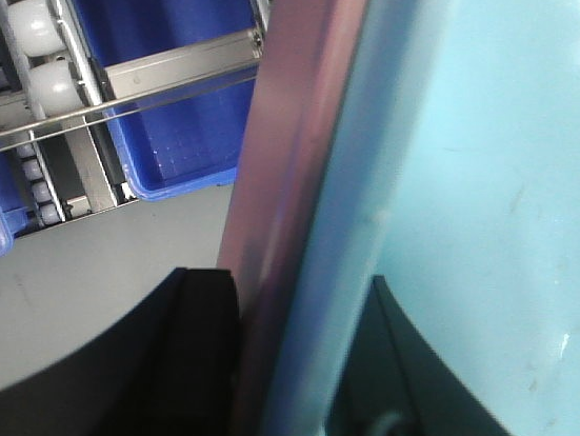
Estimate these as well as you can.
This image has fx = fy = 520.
How far back from the lens is the point at (64,32)? Give it in m. Format: JSON
=> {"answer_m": 0.289}
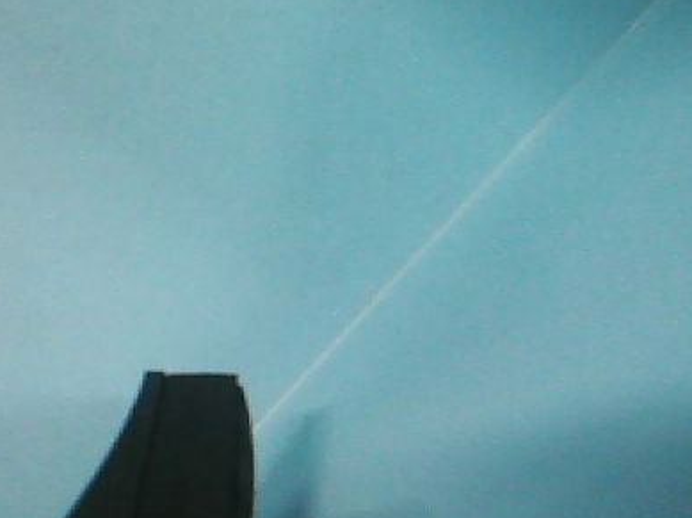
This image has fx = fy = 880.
How far back from the lens is the point at (596,264)? Give it in m. Format: JSON
=> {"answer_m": 0.098}
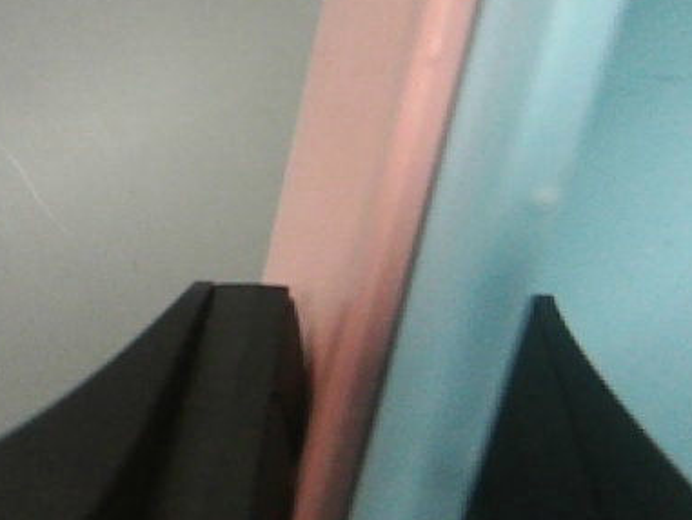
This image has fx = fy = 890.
How far back from the lens is the point at (540,357)? Give it in m. Format: JSON
=> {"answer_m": 0.098}
